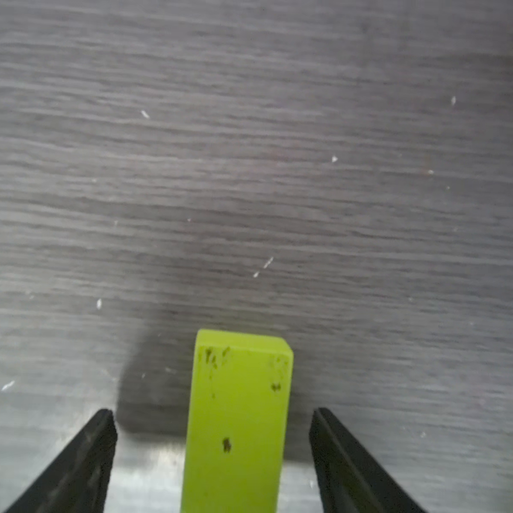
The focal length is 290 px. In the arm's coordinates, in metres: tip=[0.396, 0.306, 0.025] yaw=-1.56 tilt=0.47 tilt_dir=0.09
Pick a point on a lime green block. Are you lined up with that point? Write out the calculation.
Lime green block: pixel (243, 366)
Going straight down, the gripper lands at: (219, 422)
Offset right in the image ≈ 0.007 m
Offset up in the image ≈ 0.023 m
Image right, in the arm's axes = (cos(yaw), sin(yaw)) = (cos(-1.56), sin(-1.56)) = (0.011, -1.000)
Image up, in the arm's axes = (-sin(yaw), cos(yaw)) = (1.000, 0.011)
Move = offset right × image right + offset up × image up = 0.007 × (0.011, -1.000) + 0.023 × (1.000, 0.011) = (0.023, -0.007) m
Goal = tip + move = (0.396, 0.306) + (0.023, -0.007) = (0.419, 0.299) m
Length of the move = √(0.023² + (-0.007)²) = 0.024 m
Lined up (within 0.02 m)? 0.024 ≥ 0.02, so no
